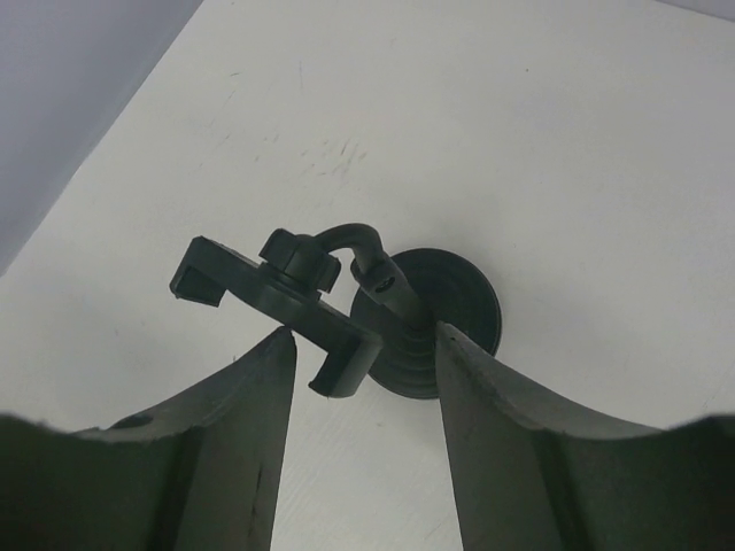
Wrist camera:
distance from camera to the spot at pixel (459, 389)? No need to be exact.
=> roughly 10 centimetres
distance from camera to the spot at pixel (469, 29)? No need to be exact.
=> roughly 39 centimetres
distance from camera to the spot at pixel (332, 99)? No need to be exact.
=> roughly 41 centimetres
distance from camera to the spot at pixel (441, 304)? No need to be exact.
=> roughly 32 centimetres
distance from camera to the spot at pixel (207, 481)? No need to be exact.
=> roughly 7 centimetres
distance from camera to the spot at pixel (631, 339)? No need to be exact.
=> roughly 30 centimetres
